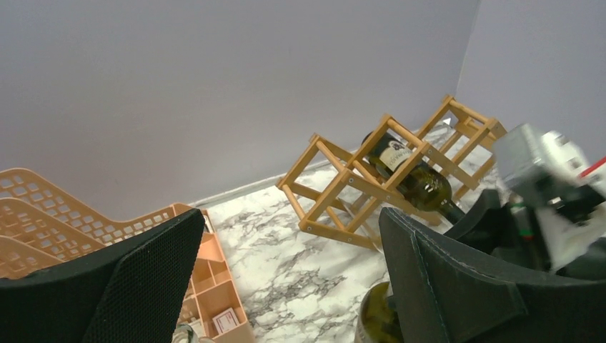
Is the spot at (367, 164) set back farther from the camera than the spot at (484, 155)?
Nope.
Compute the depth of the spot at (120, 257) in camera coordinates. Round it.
3 inches.
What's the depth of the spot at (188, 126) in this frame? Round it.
27 inches.
